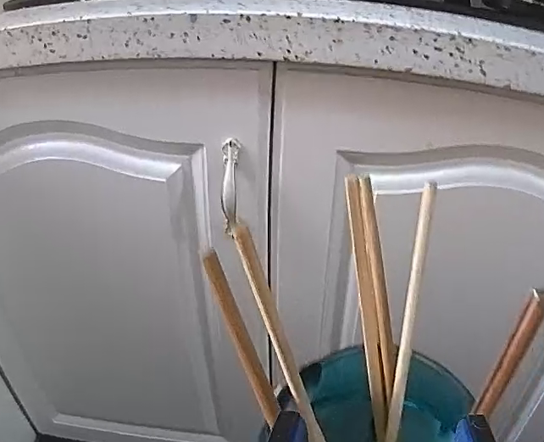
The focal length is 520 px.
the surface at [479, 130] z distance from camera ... 43.8 centimetres
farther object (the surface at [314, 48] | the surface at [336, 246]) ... the surface at [336, 246]
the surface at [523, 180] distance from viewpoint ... 45.8 centimetres
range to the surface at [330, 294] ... 57.2 centimetres
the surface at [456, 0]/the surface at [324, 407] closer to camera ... the surface at [324, 407]
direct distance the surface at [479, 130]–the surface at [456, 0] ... 13.5 centimetres
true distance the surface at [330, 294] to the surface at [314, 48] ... 28.1 centimetres
